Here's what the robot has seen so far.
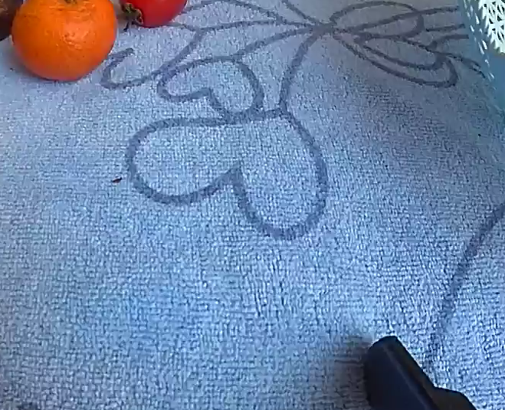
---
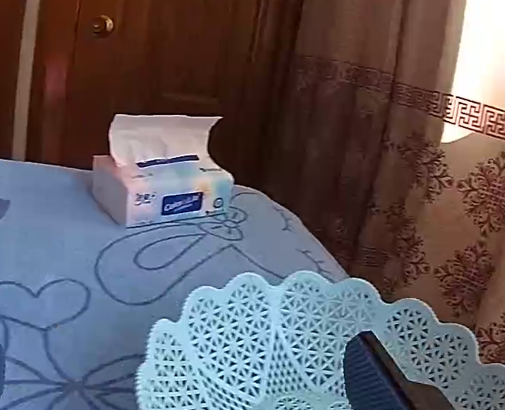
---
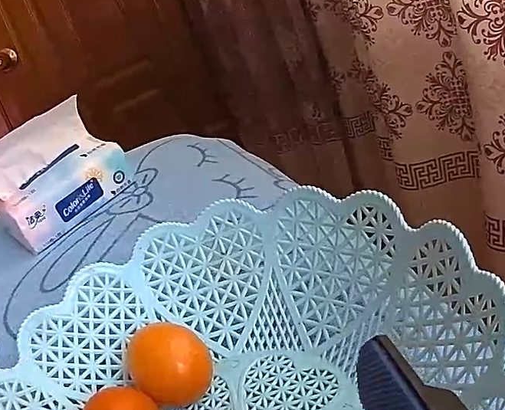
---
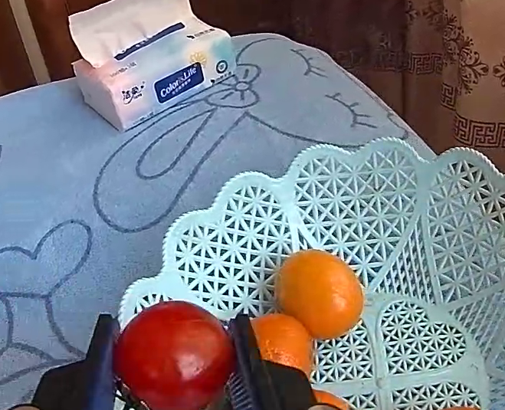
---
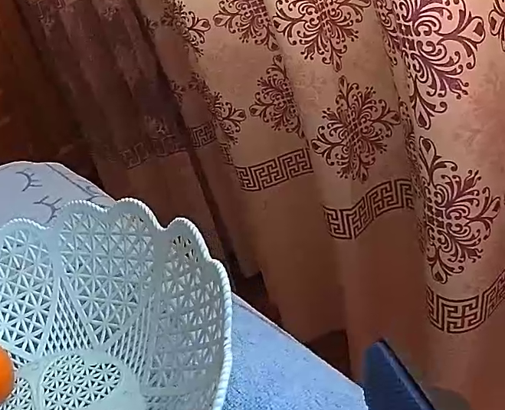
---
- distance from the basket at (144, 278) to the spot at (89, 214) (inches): 1.9
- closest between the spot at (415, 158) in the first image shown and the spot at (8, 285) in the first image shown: spot at (8, 285) in the first image shown
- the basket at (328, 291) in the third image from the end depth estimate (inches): 8.8
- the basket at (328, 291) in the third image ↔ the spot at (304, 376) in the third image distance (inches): 1.7
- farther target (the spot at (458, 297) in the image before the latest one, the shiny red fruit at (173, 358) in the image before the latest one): spot at (458, 297) in the image before the latest one
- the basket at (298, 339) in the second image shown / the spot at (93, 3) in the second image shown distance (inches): 51.3
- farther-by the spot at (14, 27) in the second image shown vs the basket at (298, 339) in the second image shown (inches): 35.0
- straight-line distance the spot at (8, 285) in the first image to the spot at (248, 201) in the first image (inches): 2.8
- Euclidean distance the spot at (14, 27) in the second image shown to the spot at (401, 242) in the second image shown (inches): 46.7
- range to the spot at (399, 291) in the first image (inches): 5.0
